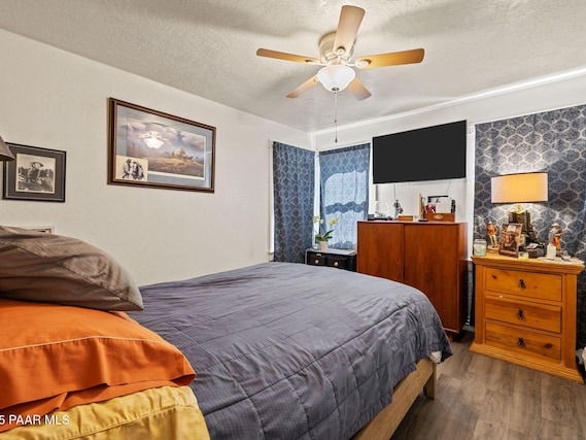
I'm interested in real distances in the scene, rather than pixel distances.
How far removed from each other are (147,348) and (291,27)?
2.18 m

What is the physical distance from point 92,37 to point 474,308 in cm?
435

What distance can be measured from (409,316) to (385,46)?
202cm

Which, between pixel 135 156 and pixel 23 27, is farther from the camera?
pixel 135 156

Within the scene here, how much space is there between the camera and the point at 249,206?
3818mm

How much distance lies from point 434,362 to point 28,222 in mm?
3159

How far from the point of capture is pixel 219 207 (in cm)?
349

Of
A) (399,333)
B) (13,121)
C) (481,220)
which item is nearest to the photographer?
(399,333)

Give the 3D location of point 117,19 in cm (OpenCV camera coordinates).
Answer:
(-121, -139, 199)

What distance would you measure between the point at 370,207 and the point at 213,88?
99.9 inches

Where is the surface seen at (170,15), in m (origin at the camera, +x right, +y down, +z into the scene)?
(-0.83, -1.38, 1.95)

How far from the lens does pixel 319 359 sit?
107 cm

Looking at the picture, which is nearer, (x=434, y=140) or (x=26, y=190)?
(x=26, y=190)

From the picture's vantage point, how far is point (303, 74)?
271cm

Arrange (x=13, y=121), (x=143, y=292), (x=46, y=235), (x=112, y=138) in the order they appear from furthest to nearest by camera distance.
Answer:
(x=112, y=138), (x=13, y=121), (x=143, y=292), (x=46, y=235)

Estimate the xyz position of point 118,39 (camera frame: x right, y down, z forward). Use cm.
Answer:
(-134, -138, 222)

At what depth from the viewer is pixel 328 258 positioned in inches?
158

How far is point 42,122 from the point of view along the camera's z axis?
7.49ft

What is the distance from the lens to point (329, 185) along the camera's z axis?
4.59 metres

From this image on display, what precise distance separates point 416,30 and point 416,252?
2108mm

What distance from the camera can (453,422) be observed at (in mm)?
1805

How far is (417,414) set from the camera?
73.8 inches
